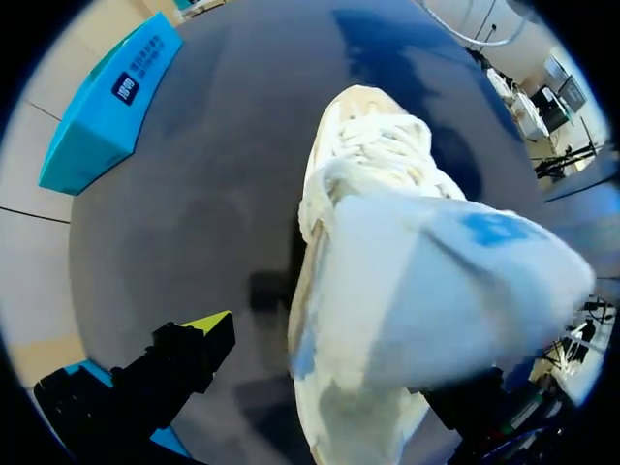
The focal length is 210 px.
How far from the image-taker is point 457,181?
17.0 cm

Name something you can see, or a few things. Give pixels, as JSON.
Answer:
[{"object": "shoe", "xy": [362, 184]}]

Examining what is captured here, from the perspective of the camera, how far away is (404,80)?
188mm

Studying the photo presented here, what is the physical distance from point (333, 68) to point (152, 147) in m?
0.274

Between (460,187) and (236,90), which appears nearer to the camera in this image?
(460,187)

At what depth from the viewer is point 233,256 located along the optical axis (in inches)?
7.23

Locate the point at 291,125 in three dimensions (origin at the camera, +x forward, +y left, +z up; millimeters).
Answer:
(193, 18, 118)

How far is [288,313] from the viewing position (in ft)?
0.570

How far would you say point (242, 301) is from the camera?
7.03 inches

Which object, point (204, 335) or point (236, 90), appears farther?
point (236, 90)

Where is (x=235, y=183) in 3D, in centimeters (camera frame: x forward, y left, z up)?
(19.1, 7.2, 5.4)

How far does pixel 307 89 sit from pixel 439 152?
167 millimetres

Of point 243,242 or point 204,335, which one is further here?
point 243,242

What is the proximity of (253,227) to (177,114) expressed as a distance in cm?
22.1

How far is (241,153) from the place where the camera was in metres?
0.194

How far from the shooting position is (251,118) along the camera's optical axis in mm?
199

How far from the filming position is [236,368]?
17.2 centimetres

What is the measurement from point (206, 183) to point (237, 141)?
5.6 cm
